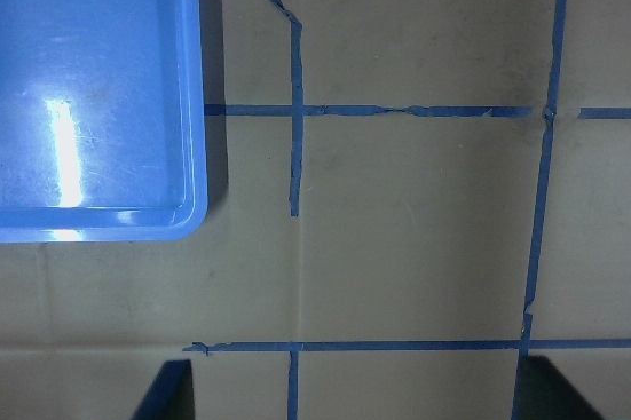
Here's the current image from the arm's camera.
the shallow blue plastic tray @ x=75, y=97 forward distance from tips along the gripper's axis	33.5 cm
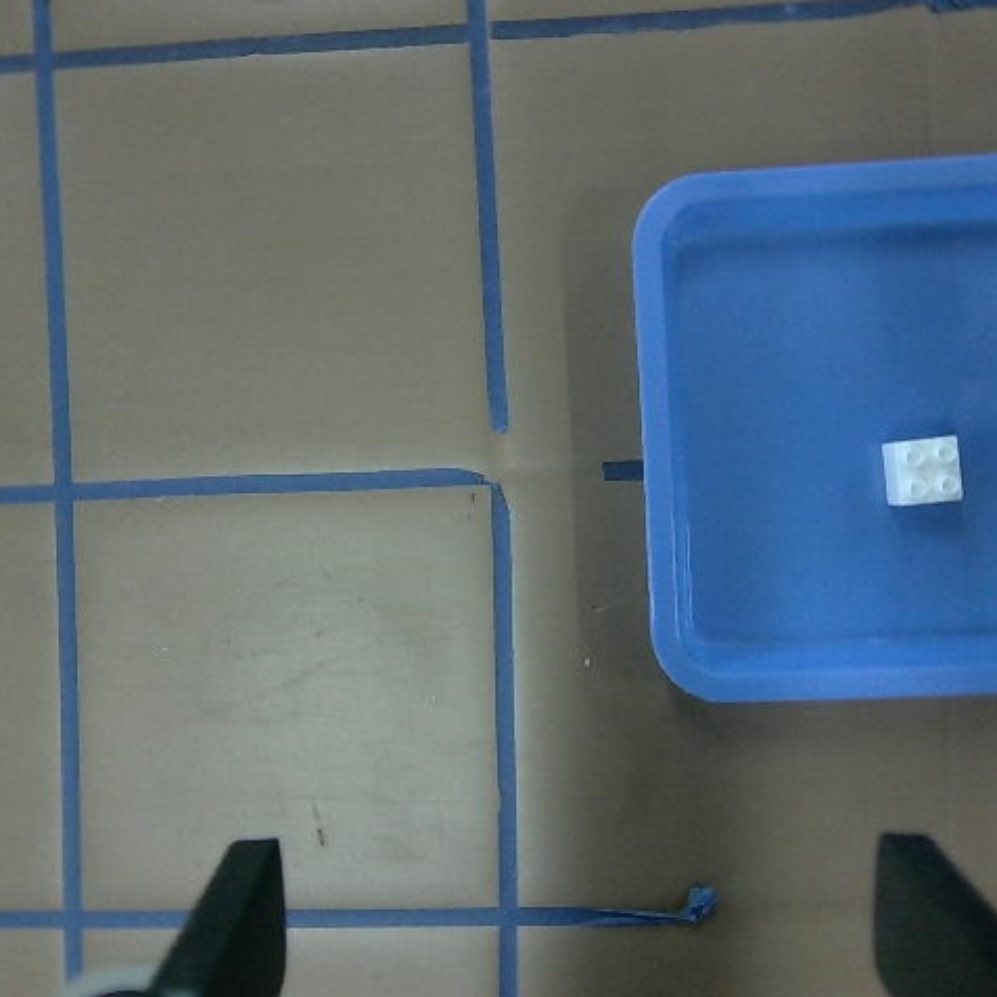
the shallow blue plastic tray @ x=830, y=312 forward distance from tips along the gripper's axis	37.5 cm
